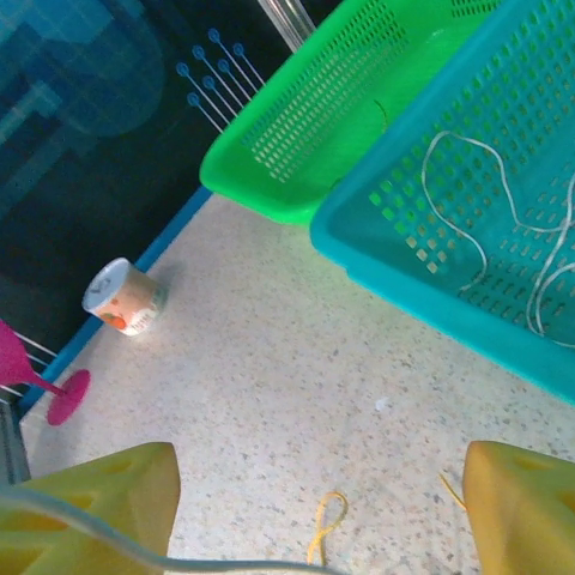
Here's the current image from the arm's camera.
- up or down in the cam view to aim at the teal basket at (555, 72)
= up
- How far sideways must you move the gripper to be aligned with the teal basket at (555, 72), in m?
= right: 0.171
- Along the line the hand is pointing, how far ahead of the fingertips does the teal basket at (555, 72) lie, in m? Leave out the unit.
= 0.302
